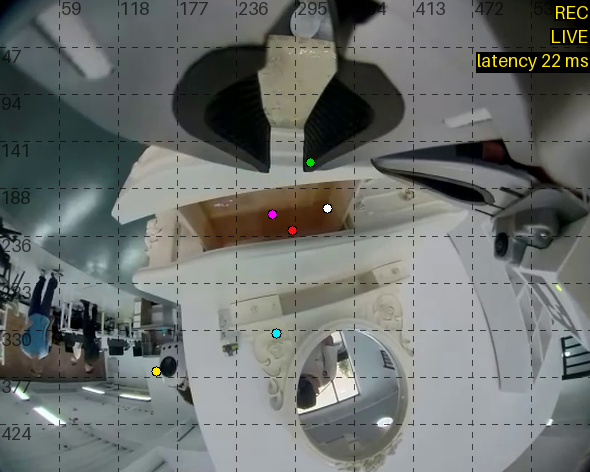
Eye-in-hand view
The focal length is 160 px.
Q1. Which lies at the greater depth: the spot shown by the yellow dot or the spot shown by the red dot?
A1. spot shown by the yellow dot

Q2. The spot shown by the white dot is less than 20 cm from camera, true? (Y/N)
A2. N

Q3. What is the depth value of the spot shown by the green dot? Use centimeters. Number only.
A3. 9.9

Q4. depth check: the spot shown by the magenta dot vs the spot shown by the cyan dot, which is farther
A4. spot shown by the cyan dot

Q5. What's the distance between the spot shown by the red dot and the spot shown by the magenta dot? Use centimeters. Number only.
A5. 9.8

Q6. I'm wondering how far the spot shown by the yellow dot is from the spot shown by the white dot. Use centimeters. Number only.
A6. 470.6

